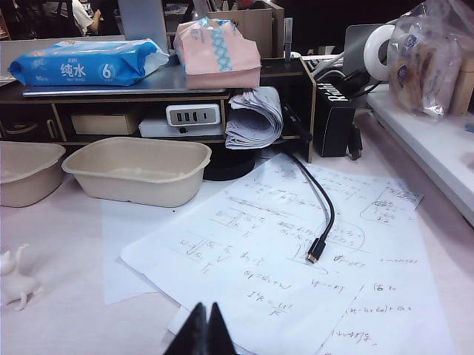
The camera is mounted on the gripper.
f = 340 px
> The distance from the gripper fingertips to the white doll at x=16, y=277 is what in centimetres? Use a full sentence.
Measured from the fingertips, the white doll at x=16, y=277 is 28.6 cm away.
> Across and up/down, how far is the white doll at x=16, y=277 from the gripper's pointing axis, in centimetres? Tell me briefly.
It's 19.5 cm left and 15.3 cm down.
